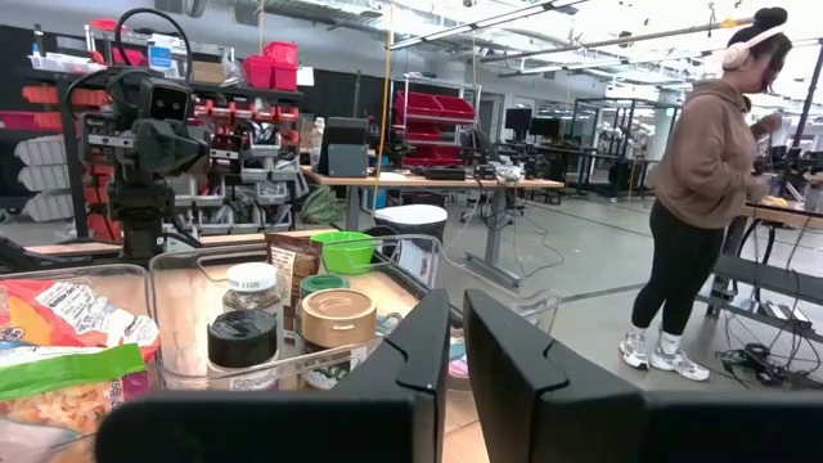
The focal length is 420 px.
Q1. In which direction and by how much should the end effector translate sideways to align with the brown packet?
Options: 142 mm to the left | 142 mm to the right
A1. 142 mm to the left

Q2. What distance is the white cap located at 252,277 from the camera at?
Options: 381 mm | 204 mm
A2. 381 mm

Q3. Tell me if the white cap located at 252,277 is further right than the fingers.
Options: Yes | No
A3. No

Q4. What forward advance puts the fingertips level with the brown packet?
Options: 618 mm | 318 mm
A4. 318 mm

